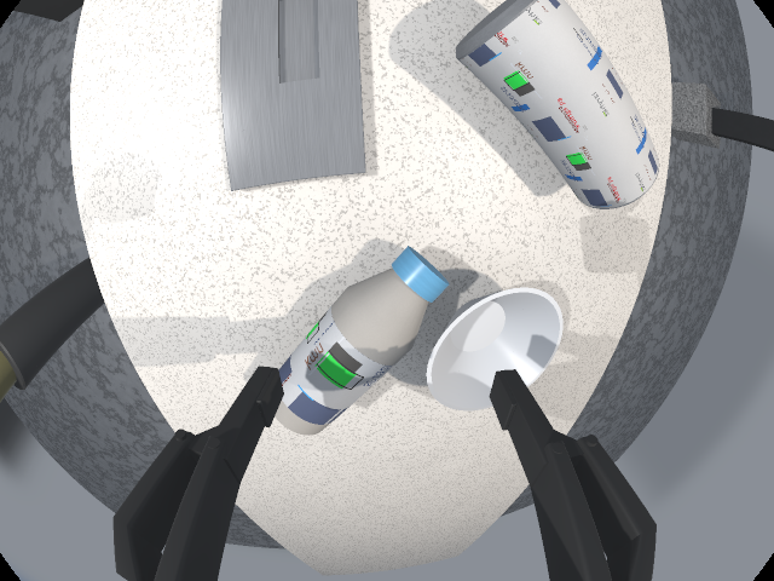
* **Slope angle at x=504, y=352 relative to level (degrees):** 55 degrees
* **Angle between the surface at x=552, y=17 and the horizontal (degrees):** 6 degrees
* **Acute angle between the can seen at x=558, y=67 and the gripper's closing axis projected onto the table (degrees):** 37 degrees
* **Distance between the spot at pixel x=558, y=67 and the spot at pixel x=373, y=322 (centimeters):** 14.4 centimeters
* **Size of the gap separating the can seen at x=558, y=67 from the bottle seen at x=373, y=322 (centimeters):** 9.1 centimeters
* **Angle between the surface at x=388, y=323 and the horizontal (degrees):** 28 degrees
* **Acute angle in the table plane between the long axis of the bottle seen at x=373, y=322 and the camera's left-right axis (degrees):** 49 degrees
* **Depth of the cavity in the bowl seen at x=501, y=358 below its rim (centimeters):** 3.6 centimeters
